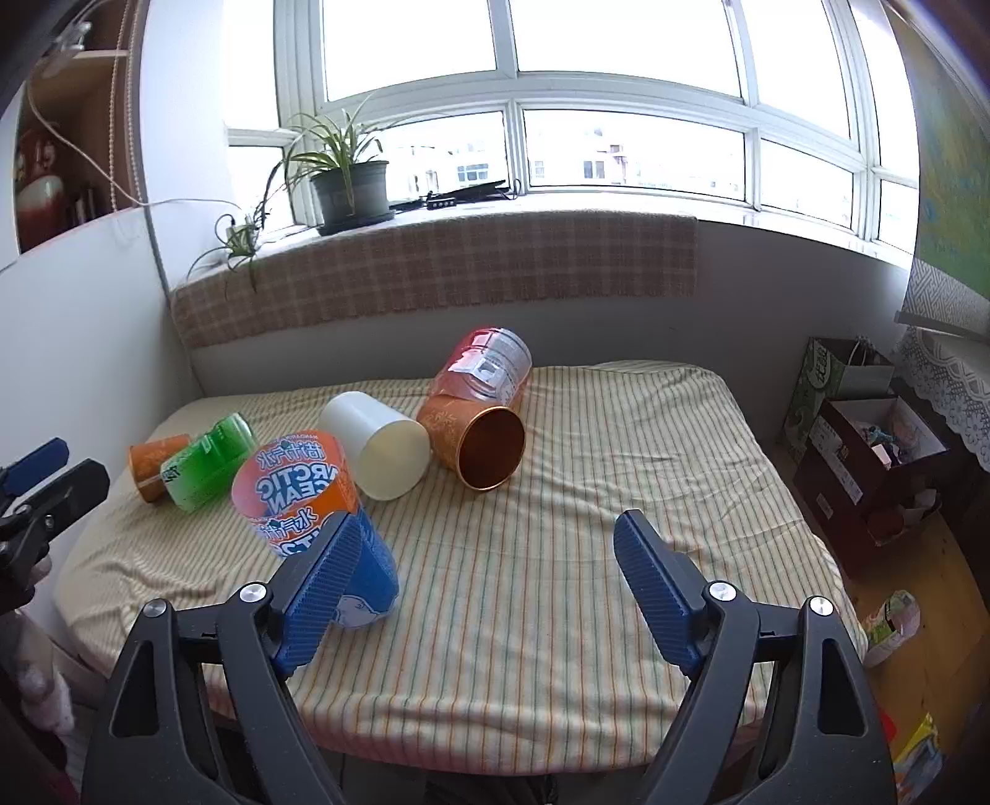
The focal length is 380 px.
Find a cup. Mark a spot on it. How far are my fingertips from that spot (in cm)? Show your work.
Where the fingertips would meet: at (491, 518), depth ≈ 12.9 cm
Cup: at (387, 448), depth ≈ 29.7 cm
Ahead = object depth - fingertip depth = 29.7 - 12.9 = 16.8 cm
Right of the fingertips ≈ -8.2 cm
Down from the fingertips ≈ -0.8 cm
Distance = sqrt(ahead^2 + right^2 + down^2) = sqrt(16.8^2 + (-8.2)^2 + (-0.8)^2) = 18.7 cm
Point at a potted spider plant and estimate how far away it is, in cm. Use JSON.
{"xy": [345, 174], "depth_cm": 48.0}
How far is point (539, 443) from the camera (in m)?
0.364
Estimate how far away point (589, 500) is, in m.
0.295
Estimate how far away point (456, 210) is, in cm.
56.5
